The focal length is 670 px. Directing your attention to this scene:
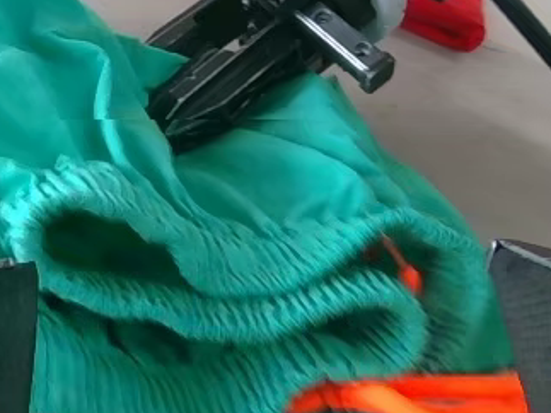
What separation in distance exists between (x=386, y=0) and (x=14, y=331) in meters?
0.204

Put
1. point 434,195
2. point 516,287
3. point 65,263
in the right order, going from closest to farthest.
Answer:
point 516,287, point 65,263, point 434,195

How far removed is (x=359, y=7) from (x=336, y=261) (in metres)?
0.129

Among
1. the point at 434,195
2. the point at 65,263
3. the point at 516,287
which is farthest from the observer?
the point at 434,195

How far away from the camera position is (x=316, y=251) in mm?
156

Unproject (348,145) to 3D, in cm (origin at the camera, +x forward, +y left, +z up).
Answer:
(20.8, -2.2, 1.8)

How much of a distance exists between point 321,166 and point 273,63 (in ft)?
0.177

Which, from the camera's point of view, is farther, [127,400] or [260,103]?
[260,103]

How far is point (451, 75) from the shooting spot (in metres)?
0.381

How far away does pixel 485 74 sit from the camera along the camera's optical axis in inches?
15.52

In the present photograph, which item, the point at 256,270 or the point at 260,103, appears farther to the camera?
the point at 260,103

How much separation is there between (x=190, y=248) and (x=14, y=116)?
5.3 centimetres

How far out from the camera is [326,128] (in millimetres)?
216

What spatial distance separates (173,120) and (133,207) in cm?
8.6

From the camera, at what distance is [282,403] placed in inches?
5.92

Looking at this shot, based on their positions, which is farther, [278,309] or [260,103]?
[260,103]

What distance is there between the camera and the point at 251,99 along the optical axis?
230 millimetres

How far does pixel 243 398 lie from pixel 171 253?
0.037 meters

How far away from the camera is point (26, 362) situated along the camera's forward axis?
0.285 feet

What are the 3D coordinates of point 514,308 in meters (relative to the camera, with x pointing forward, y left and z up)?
(0.099, -0.033, -0.014)

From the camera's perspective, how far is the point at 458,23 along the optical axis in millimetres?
406

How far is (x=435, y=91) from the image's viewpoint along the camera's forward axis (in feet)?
1.181

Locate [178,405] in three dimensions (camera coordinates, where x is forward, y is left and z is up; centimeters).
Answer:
(14.4, 2.1, -4.3)
